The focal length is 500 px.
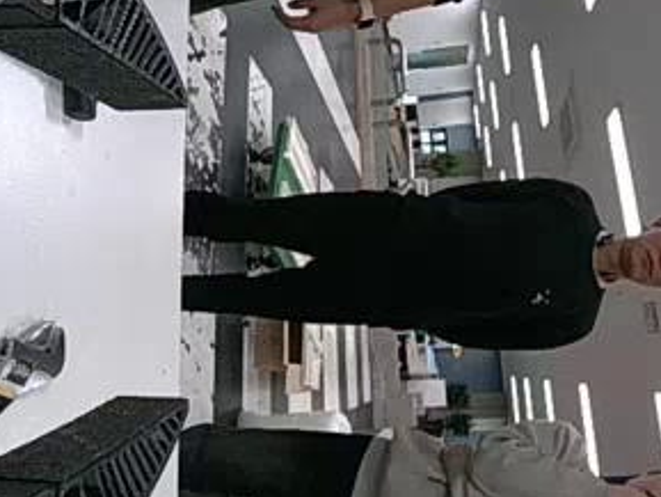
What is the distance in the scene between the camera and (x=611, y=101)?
14.436 ft

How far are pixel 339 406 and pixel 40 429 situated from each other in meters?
4.532

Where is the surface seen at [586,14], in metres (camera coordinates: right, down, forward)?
(2.646, -2.417, 4.906)

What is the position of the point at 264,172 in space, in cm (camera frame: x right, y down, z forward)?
(-41.0, -47.6, 317.8)

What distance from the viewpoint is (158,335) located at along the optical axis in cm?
54.5

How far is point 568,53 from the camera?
551.3 centimetres

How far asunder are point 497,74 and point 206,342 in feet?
18.813

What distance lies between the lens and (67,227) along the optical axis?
0.428 meters

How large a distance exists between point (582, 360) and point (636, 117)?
10.381 ft

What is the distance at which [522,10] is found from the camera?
6225mm

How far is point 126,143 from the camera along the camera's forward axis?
0.517m

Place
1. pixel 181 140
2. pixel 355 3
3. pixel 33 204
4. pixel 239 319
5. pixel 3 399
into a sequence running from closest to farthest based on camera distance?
pixel 3 399 → pixel 33 204 → pixel 181 140 → pixel 355 3 → pixel 239 319

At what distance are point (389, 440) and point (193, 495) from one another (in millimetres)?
1150

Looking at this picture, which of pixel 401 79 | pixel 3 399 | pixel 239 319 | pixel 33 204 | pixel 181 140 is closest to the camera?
pixel 3 399

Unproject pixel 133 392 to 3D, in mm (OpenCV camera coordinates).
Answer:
(-189, 139, 495)

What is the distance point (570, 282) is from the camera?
4.104 ft

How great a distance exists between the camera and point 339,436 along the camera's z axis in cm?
127.2

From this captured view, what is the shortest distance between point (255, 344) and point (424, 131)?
4861 millimetres

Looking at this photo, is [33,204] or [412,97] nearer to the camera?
[33,204]

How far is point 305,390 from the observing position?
2.970 meters

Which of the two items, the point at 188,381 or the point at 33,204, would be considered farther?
the point at 188,381

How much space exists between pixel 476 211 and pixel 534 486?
68.3 centimetres

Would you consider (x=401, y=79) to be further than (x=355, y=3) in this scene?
Yes
